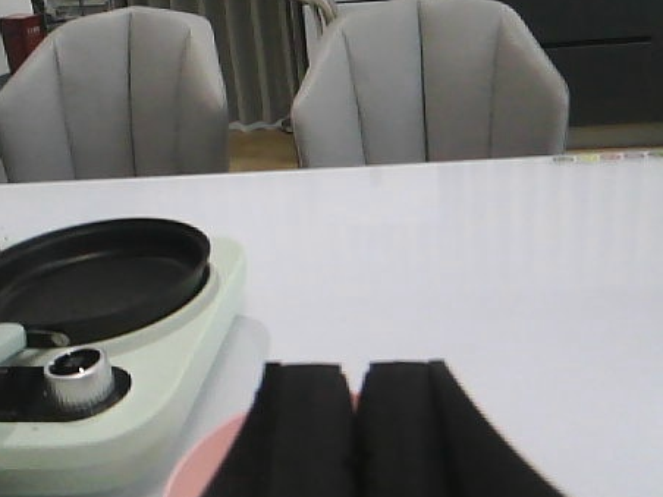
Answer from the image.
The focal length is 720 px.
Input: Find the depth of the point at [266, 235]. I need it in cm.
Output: 75.2
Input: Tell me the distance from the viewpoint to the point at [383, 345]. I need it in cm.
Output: 53.6
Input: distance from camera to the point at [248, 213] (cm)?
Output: 81.4
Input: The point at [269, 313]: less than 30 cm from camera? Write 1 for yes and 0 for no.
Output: 0
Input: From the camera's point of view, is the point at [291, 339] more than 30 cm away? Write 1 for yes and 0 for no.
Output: 1
